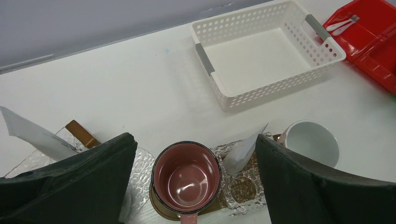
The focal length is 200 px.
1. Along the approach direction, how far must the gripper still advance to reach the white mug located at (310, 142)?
90 mm.
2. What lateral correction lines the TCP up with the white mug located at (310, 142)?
181 mm to the right.
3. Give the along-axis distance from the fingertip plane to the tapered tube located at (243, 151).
35 mm.
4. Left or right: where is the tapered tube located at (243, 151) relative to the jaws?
Right.
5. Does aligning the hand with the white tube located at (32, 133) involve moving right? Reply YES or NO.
NO.
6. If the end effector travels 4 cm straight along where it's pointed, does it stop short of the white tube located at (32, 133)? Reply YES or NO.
YES.
